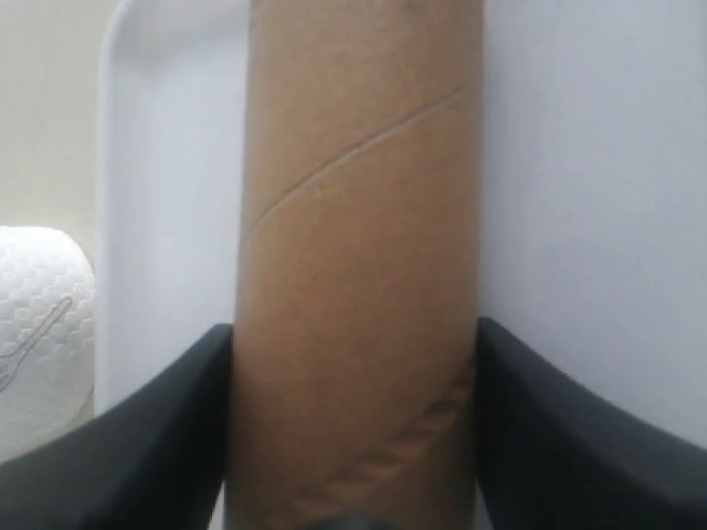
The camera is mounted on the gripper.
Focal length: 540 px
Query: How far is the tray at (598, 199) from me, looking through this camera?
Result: approximately 0.118 m
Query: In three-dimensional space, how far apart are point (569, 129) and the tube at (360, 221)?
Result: approximately 0.059 m
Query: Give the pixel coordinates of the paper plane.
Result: I can't tell, because I don't see any paper plane.
